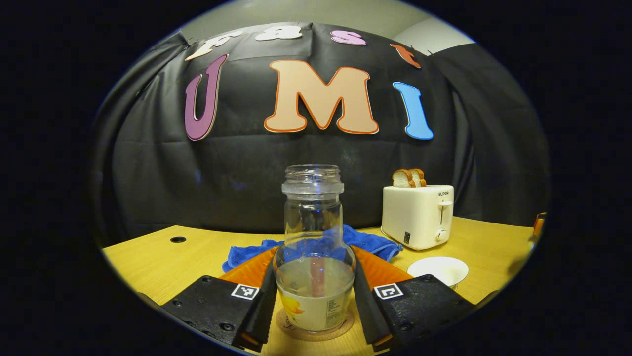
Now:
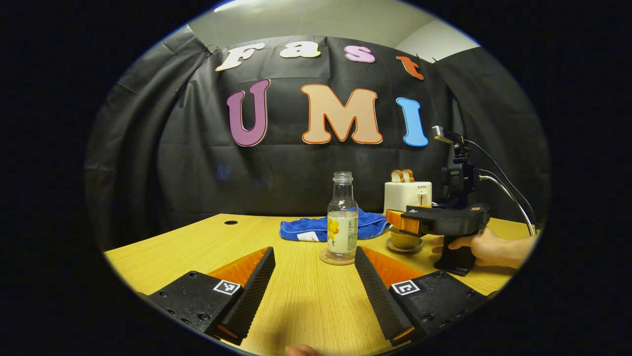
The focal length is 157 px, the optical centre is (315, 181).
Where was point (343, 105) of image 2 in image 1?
[326, 83]
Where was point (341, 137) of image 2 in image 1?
[322, 124]
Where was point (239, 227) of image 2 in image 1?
[185, 246]
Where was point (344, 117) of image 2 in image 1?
[327, 97]
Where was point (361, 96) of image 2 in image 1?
[349, 75]
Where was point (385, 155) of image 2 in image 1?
[382, 149]
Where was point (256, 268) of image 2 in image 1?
on the gripper
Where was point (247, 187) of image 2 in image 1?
[198, 194]
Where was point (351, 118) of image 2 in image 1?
[336, 100]
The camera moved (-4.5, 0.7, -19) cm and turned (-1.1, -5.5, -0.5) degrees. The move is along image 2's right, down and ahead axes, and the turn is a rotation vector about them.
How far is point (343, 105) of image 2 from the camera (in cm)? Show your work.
Match in image 1: (326, 83)
Lens distortion: too large to triangulate
Estimated depth ≈ 59.5 cm
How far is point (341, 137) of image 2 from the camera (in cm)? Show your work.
Match in image 1: (322, 124)
Lens distortion: too large to triangulate
Estimated depth ≈ 60.0 cm
